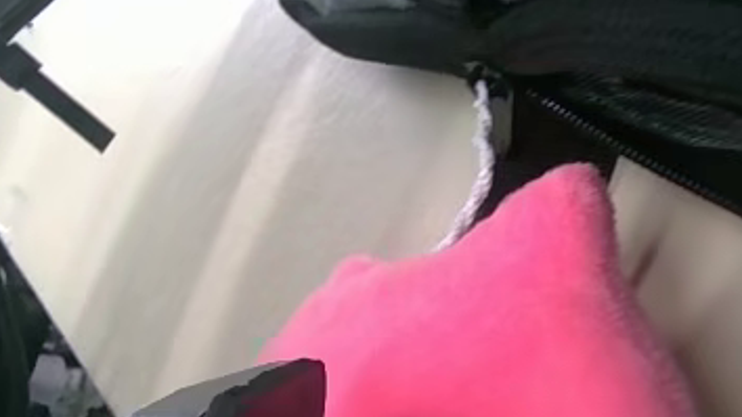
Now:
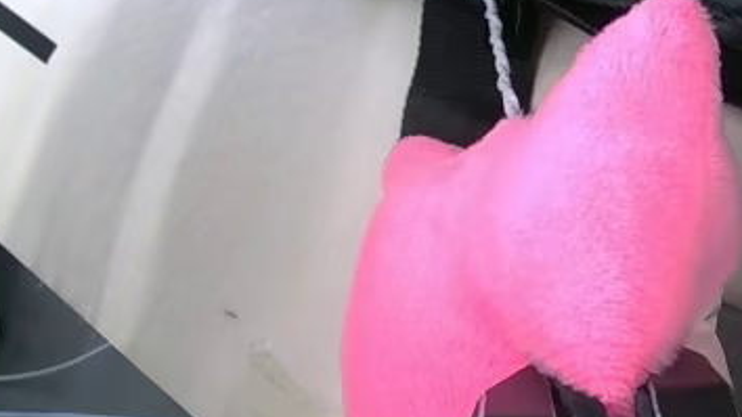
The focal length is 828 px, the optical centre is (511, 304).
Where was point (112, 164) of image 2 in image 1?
[172, 267]
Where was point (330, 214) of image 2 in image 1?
hidden
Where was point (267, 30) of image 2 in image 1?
[328, 137]
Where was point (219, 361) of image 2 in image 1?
out of view
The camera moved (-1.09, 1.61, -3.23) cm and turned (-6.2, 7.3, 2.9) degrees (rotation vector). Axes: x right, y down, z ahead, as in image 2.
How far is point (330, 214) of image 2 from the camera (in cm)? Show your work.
Match in image 1: hidden, so can't triangulate
Estimated depth: about 24.2 cm
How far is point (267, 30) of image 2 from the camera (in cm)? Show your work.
Match in image 1: (328, 137)
Lens distortion: small
Corrected for the turn = (328, 137) rotated by (6.2, -7.3, -2.9) degrees = (195, 46)
Shift in x = 195 - 267 = -72 px
Pixels from centre = 195 - 511 = -316 px
Depth = (focal length * move right - pixels from centre * move ahead) / shift = (828 * (-1.09) - (-316) * (-3.23)) / (-72) = (-902.52 - 1020.68) / (-72) = -1923.2 / (-72) = 26.7 cm
